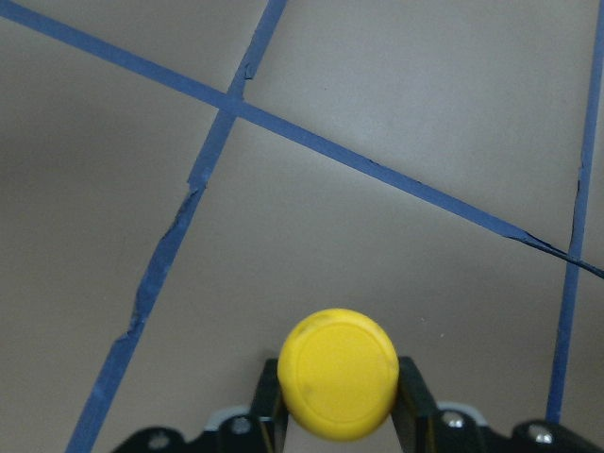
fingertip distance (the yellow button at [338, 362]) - 2.4 cm
